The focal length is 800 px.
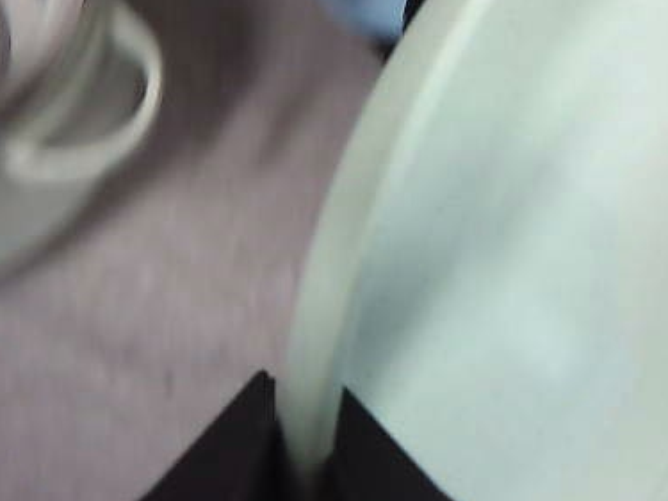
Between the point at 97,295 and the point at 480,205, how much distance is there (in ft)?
0.928

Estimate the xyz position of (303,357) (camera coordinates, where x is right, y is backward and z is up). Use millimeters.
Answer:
(-4, -100, -13)

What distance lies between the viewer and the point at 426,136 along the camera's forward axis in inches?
5.09

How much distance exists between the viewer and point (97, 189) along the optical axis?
0.403 meters

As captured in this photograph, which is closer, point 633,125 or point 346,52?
point 633,125

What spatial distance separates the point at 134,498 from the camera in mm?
368

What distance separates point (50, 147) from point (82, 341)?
0.124m

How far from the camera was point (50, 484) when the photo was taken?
36.3 cm

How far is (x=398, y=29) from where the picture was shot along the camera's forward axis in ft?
1.367

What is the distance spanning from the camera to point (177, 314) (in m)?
0.392

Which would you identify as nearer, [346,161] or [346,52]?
[346,161]

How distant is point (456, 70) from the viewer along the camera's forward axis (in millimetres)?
127

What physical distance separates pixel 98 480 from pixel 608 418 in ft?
0.820

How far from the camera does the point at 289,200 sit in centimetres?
41.7

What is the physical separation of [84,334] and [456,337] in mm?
271

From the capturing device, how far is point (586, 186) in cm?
16.4

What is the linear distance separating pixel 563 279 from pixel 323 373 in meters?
0.088

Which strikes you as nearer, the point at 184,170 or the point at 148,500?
the point at 148,500

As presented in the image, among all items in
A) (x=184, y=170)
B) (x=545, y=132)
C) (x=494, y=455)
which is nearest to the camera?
(x=545, y=132)

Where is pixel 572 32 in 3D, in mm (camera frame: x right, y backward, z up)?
(42, -141, 38)

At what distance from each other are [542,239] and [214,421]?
0.272 ft

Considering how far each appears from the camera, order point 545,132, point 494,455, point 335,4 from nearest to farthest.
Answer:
1. point 545,132
2. point 494,455
3. point 335,4

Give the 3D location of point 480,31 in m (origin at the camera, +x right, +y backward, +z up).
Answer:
(0.023, -0.125, 0.034)
